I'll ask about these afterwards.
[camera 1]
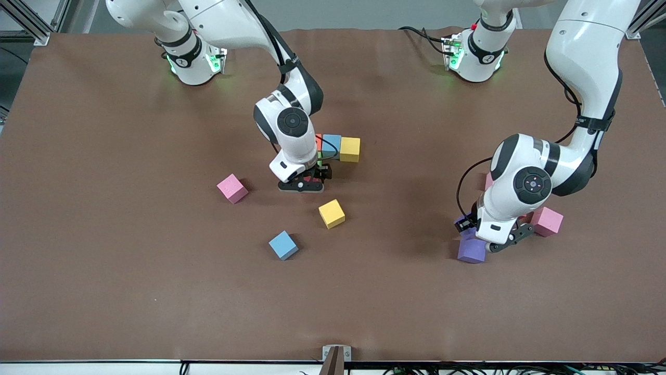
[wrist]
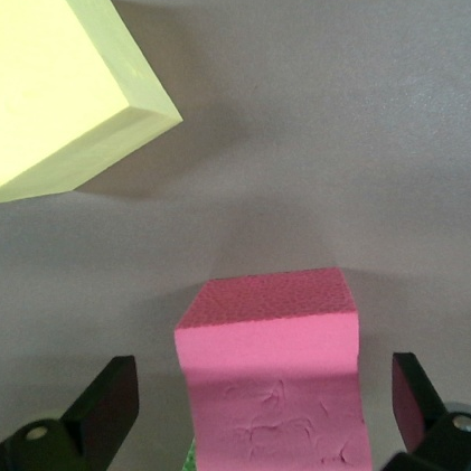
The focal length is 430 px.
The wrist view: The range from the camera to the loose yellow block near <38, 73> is 12.5 centimeters.
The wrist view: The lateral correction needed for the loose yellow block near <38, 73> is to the left.
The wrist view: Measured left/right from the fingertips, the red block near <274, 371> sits 0.5 centimeters to the right.
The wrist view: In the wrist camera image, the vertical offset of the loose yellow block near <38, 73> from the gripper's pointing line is 10.2 centimeters up.
